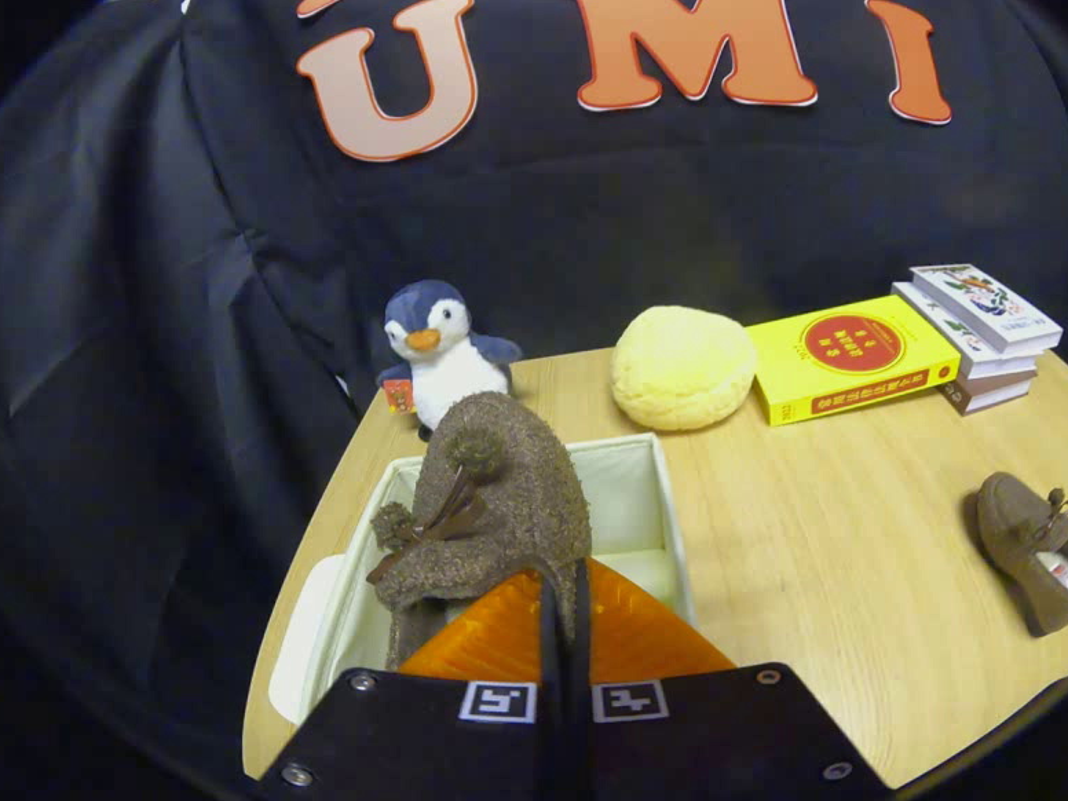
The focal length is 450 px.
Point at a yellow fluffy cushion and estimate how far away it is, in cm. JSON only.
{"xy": [686, 355], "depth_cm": 45.9}
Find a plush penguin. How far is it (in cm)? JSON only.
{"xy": [460, 358], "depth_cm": 51.4}
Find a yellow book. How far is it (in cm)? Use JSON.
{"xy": [851, 355], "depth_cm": 48.2}
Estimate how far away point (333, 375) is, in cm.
87.8
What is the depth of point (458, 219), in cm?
67.9
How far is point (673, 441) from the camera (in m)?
0.504
